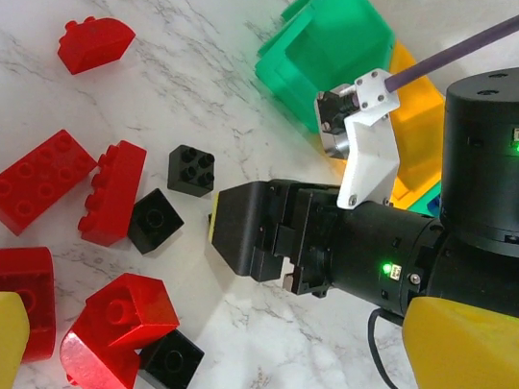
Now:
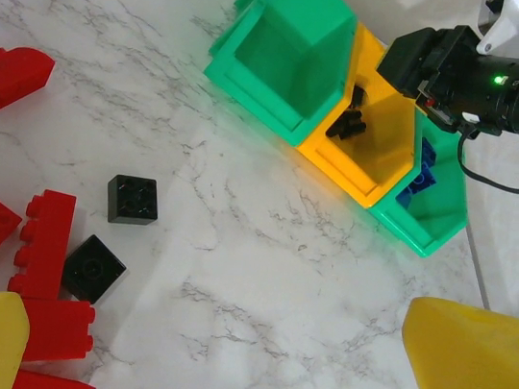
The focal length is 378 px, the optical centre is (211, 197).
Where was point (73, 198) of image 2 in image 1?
[144, 152]
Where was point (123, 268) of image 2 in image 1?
[181, 222]
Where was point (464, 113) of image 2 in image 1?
moved
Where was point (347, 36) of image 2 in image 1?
[386, 50]
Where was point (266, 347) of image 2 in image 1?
[301, 328]
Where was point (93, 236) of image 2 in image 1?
[157, 190]
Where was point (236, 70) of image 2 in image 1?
[287, 66]
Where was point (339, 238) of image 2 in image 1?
hidden
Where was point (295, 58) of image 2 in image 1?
[334, 70]
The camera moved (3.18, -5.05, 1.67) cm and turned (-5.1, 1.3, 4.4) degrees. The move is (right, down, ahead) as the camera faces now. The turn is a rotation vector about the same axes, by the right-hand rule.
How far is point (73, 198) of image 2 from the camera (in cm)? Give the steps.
Same point in image 1: (144, 152)
Lens distortion: small
Corrected for the turn = (144, 152) rotated by (5.1, -1.3, -4.4) degrees = (129, 123)
Shift in y = 123 - 198 = -75 px
Pixels from centre = 123 - 197 = -74 px
Depth = (focal length * move down - pixels from centre * move ahead) / shift = (378 * (-5.05) - (-74) * 1.67) / (-75) = (-1908.9 - (-123.58)) / (-75) = -1785.32 / (-75) = 23.8 cm
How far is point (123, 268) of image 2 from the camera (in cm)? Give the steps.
Same point in image 1: (181, 222)
Lens distortion: small
Corrected for the turn = (181, 222) rotated by (5.1, -1.3, -4.4) degrees = (173, 191)
Shift in y = 191 - 268 = -77 px
Pixels from centre = 191 - 197 = -6 px
Depth = (focal length * move down - pixels from centre * move ahead) / shift = (378 * (-5.05) - (-6) * 1.67) / (-77) = (-1908.9 - (-10.02)) / (-77) = -1898.88 / (-77) = 24.7 cm
